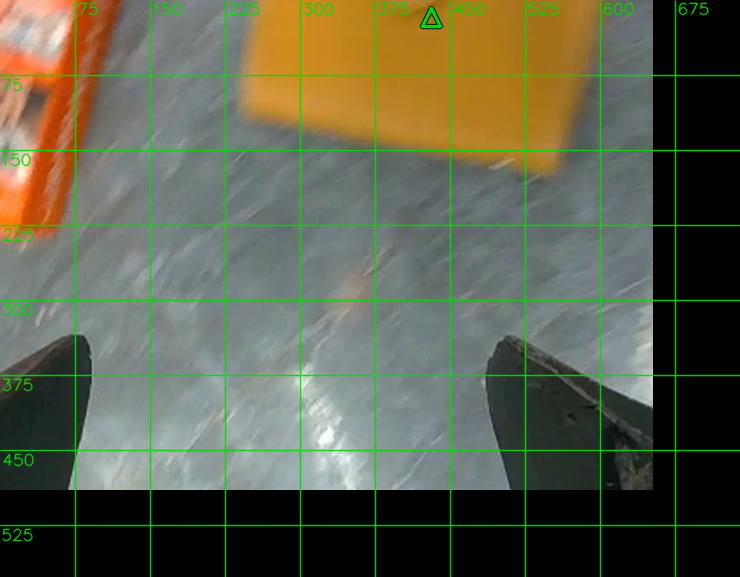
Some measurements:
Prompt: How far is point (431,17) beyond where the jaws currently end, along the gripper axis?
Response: Approx. 0.112m.

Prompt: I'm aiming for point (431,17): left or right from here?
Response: Right.

